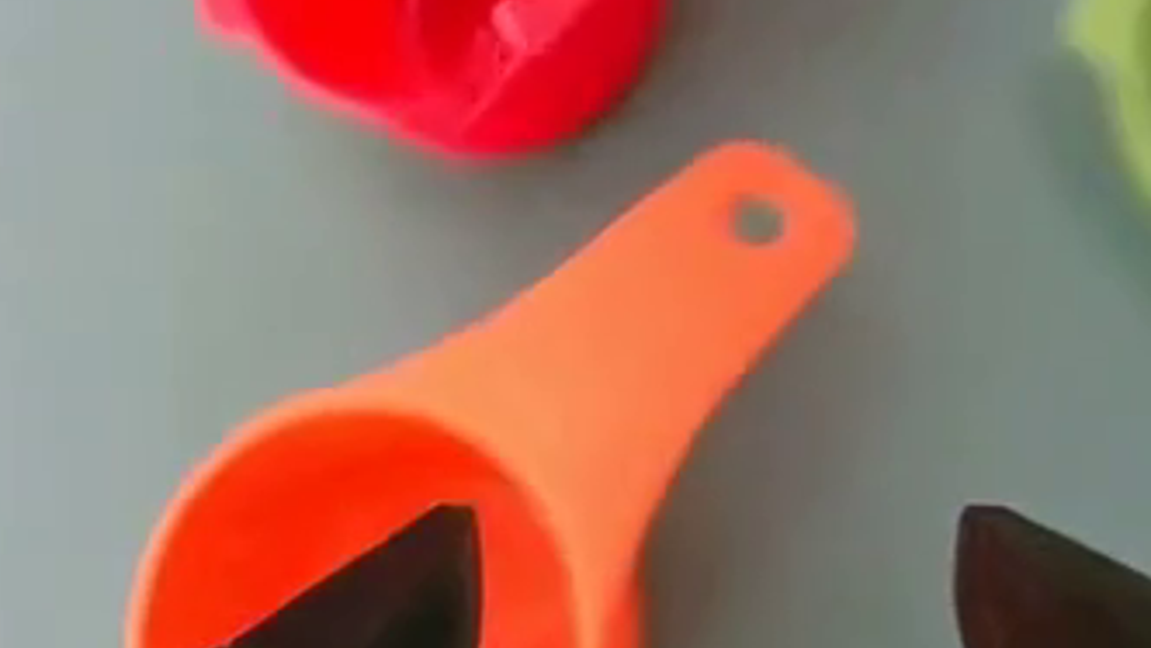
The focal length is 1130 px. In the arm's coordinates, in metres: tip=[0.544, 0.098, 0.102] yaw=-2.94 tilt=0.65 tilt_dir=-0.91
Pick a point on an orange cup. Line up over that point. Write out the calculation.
Orange cup: pixel (313, 500)
Where the gripper would land: (842, 579)
Error right in the image ≈ -0.073 m
Error up in the image ≈ 0.012 m
Image right, in the arm's axes = (cos(yaw), sin(yaw)) = (cos(-2.94), sin(-2.94)) = (-0.980, -0.200)
Image up, in the arm's axes = (-sin(yaw), cos(yaw)) = (0.200, -0.980)
Move = error right · image right + error up · image up = -0.073 · (-0.980, -0.200) + 0.012 · (0.200, -0.980) = (0.074, 0.003) m
Goal = tip + move = (0.544, 0.098) + (0.074, 0.003) = (0.618, 0.101) m
Distance to move = √(0.074² + 0.003²) = 0.074 m
Lined up before the move (within 0.02 m)? 0.074 ≥ 0.02, so no
